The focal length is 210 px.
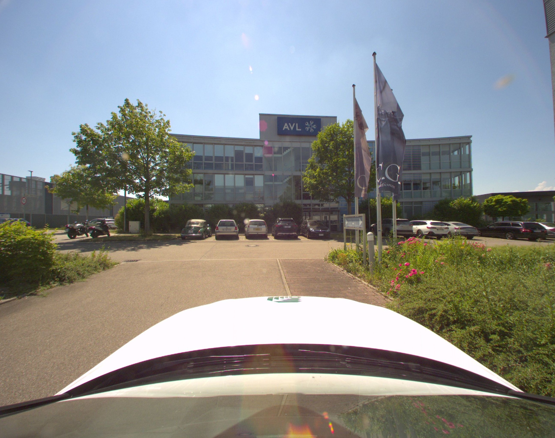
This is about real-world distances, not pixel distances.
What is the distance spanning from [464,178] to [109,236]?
38333 millimetres

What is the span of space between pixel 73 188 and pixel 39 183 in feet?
109

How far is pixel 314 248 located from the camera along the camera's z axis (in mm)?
11293

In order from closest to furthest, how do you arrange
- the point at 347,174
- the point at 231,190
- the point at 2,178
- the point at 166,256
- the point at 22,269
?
the point at 22,269
the point at 166,256
the point at 347,174
the point at 231,190
the point at 2,178

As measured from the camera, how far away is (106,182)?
1332 centimetres

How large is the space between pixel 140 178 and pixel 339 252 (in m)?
15.8

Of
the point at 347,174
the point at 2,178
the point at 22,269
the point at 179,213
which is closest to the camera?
the point at 22,269

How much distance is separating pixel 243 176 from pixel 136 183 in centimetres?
1226

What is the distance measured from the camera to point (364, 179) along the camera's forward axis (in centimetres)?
750

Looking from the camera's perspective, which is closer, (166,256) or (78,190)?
(166,256)

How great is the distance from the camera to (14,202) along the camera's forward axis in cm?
1538

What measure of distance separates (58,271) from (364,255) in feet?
27.3

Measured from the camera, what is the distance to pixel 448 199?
915 inches

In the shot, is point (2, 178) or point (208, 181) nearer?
point (208, 181)

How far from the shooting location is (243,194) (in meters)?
25.6

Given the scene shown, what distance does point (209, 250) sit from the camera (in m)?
10.5

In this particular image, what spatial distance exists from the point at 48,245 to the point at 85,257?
1786 mm

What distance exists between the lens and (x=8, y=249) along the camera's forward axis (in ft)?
16.3

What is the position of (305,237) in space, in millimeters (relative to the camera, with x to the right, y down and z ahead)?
(1998, 1641, 17344)

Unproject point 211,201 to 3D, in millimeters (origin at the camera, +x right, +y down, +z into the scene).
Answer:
(-8308, -1885, 24574)

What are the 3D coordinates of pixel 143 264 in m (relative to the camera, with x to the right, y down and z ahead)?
(-4.62, 1.56, 6.99)

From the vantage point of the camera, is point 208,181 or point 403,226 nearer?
point 403,226

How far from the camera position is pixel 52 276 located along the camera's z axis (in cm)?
501
